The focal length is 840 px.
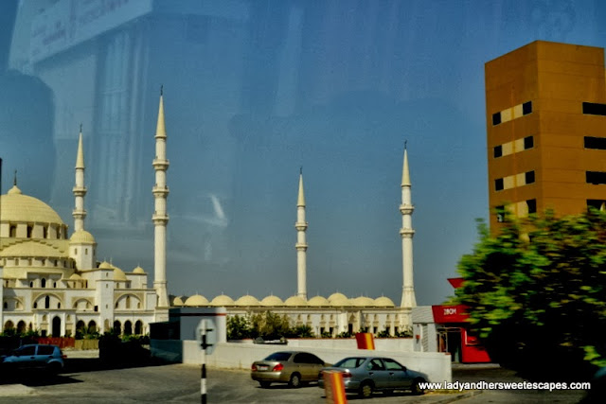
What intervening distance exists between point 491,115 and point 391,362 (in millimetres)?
29933

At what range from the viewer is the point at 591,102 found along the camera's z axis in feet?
159

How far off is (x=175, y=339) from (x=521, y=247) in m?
36.7

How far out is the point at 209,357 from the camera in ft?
130

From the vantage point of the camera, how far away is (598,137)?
48438mm

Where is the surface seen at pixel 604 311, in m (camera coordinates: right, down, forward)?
(4.69, 1.71, 13.00)

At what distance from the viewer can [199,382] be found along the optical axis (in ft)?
99.8

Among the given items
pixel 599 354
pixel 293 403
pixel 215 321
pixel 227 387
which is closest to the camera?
pixel 599 354

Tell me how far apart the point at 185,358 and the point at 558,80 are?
26070 millimetres

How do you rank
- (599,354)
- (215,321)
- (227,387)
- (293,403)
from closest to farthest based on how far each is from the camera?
1. (599,354)
2. (293,403)
3. (227,387)
4. (215,321)

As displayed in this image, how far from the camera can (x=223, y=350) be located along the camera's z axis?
38.2 meters

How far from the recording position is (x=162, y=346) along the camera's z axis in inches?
1879

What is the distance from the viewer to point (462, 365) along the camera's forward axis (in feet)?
128

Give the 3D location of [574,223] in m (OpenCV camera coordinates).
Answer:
(4.42, 0.36, 13.62)

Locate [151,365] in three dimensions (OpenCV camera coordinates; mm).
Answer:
(-7534, 8171, 41656)

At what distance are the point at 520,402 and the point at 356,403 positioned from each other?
4397 mm

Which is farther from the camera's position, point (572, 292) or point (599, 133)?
point (599, 133)

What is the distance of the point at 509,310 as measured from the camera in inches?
530

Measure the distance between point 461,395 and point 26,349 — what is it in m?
18.9

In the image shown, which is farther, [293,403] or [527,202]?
[527,202]

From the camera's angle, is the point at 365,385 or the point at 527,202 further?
the point at 527,202

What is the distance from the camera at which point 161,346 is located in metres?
47.9

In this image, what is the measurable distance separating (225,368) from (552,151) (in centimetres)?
2258
